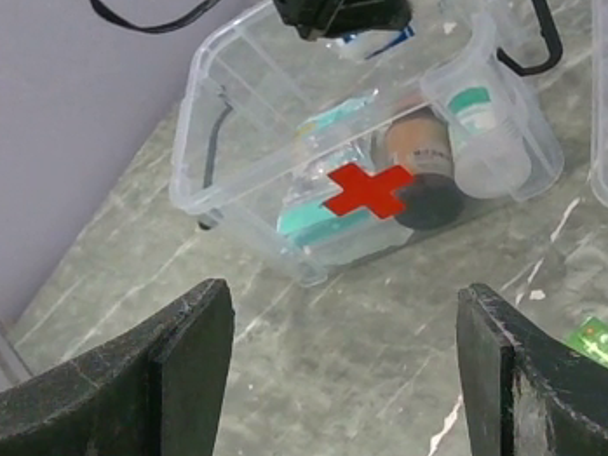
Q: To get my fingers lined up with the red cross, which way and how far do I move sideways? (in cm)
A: Right by 0.6 centimetres
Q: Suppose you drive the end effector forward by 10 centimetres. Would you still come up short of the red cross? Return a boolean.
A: True
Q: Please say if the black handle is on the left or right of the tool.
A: Right
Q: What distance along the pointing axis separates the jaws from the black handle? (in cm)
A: 30.3 centimetres
